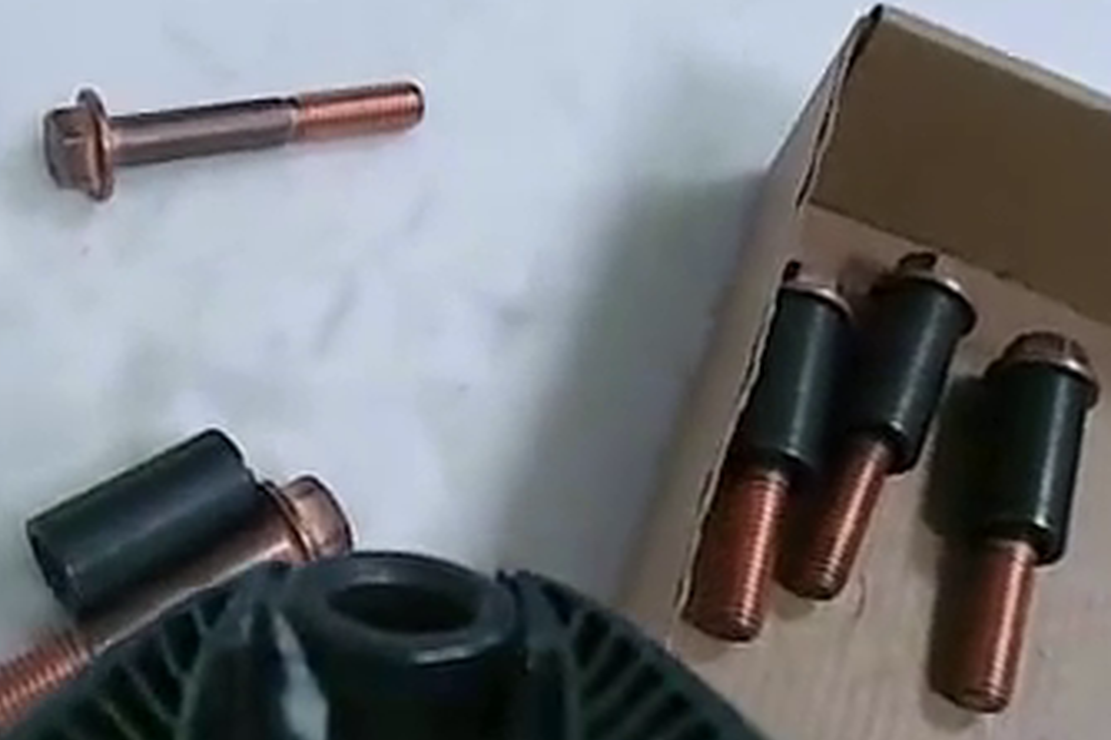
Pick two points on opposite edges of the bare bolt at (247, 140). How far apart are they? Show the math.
Physical size ≈ 6.1 cm
Endpoints: (44, 147), (359, 137)
Apparent size = √((359 − 44)² + (147 − 137)²) = 315 px
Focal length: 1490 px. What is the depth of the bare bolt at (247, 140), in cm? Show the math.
Depth = focal length × physical size ÷ apparent size = 1490 × 6.1 ÷ 315 = 28.9 cm
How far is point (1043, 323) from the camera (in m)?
0.302
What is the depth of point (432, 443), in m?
0.266
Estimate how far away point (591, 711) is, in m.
0.109
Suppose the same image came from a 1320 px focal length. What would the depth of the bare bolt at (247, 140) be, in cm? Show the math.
Depth = focal length × physical size ÷ apparent size = 1320 × 6.1 ÷ 315 = 25.6 cm
